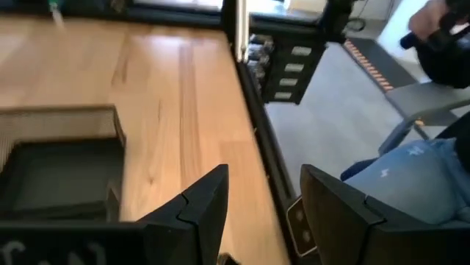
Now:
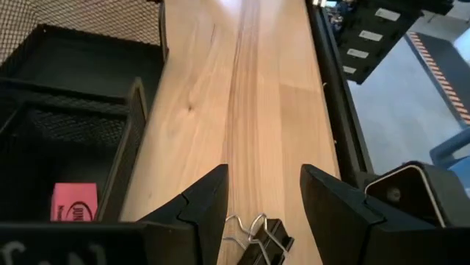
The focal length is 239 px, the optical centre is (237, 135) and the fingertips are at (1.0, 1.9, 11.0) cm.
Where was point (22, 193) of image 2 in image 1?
out of view
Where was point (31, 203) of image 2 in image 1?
out of view
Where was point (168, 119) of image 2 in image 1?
[136, 196]
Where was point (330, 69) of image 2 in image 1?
[257, 116]
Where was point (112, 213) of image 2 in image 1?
out of view
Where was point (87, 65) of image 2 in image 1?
[61, 168]
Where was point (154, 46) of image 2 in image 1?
[112, 138]
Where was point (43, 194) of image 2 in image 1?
out of view
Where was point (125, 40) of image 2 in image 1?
[87, 138]
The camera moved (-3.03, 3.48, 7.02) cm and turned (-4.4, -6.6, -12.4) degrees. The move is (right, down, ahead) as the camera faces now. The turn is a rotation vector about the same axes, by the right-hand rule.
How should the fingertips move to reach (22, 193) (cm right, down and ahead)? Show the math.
Match in image 1: out of view, so can't triangulate
Depth by eye: about 12.6 cm
Right of the camera: about -11.5 cm
Down from the camera: about 3.1 cm
From the fingertips = (right, down, depth) - fingertips = (-11.5, 3.1, 12.6) - (1.0, 1.9, 11.0) = (-12.5, 1.2, 1.6) cm
Between the fingers? no
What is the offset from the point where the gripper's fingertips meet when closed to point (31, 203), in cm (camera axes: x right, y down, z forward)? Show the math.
Match in image 1: out of view, so can't triangulate
Depth by eye: about 12.6 cm
Right of the camera = (x - centre x) * depth / focal length = (31 - 237) * 12.6 / 239 = -10.9 cm
Down from the camera = (y - centre y) * depth / focal length = (203 - 135) * 12.6 / 239 = 3.6 cm
From the fingertips = (right, down, depth) - fingertips = (-10.9, 3.6, 12.6) - (1.0, 1.9, 11.0) = (-11.9, 1.7, 1.6) cm
Between the fingers? no
